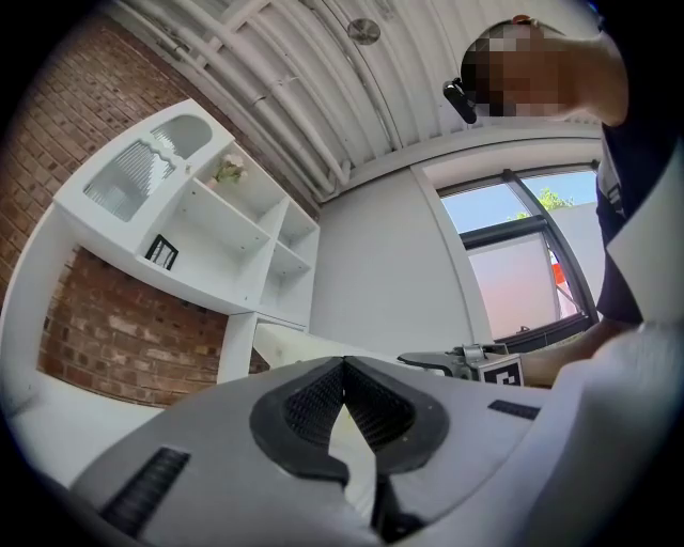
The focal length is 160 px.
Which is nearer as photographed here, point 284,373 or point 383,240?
point 284,373

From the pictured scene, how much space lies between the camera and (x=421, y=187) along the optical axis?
1.231 meters

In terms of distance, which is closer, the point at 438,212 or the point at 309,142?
the point at 438,212

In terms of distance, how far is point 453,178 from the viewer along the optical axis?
1.399m

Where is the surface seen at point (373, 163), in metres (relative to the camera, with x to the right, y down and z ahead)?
(0.308, -1.161, 1.521)

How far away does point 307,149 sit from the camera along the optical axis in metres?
1.313

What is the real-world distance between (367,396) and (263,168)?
1563mm

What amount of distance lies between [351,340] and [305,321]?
0.372m

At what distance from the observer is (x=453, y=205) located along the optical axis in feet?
4.660

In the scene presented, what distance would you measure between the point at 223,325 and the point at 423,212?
1.483m

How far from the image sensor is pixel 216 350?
59.1 cm

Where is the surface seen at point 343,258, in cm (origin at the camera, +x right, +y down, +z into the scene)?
(-0.9, -11.8, 130.9)

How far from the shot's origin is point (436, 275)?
89.7 cm

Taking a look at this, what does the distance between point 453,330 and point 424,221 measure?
2.542 ft

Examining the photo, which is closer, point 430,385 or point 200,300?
point 430,385

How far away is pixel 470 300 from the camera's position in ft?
2.381

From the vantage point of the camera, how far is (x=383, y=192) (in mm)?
1449

